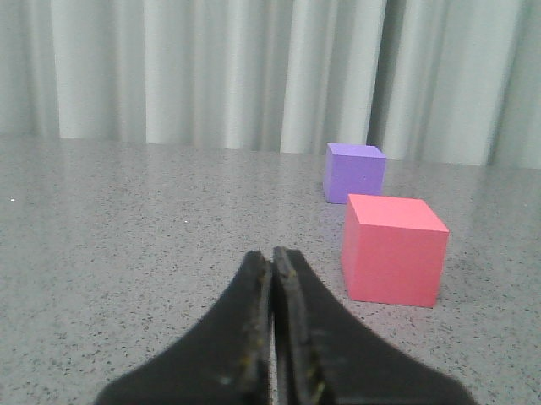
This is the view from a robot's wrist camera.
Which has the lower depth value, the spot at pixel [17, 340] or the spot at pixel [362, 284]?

The spot at pixel [17, 340] sits closer.

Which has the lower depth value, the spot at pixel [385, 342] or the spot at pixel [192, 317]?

The spot at pixel [385, 342] sits closer.

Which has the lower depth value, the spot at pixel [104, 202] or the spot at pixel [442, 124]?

The spot at pixel [104, 202] sits closer.

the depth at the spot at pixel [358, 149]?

The depth is 50.0 cm.

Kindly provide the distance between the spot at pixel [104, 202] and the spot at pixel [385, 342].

Around 42.1 cm.

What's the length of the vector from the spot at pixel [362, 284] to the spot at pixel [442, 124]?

51.4 cm

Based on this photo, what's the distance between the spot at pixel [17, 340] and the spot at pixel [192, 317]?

That's roughly 9.9 cm.

